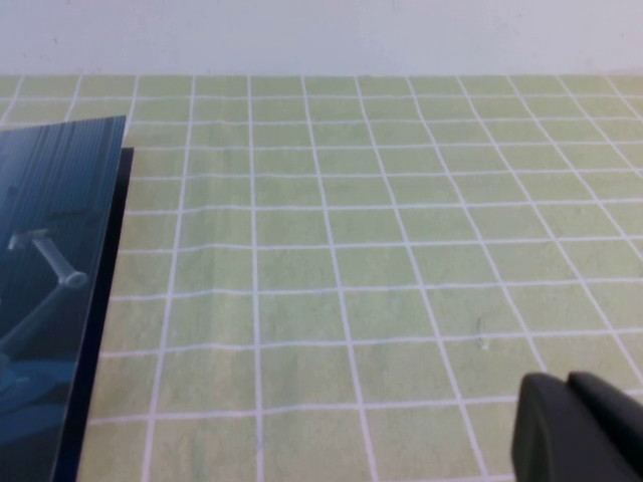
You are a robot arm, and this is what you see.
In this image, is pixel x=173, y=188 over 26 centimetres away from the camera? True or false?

True

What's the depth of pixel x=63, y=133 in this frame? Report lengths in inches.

17.4 inches

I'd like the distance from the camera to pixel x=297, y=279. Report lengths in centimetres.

35.3 centimetres

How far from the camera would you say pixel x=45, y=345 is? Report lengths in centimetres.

29.4 centimetres

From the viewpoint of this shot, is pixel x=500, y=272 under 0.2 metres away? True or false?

False

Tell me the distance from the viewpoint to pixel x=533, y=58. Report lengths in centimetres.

57.9 centimetres

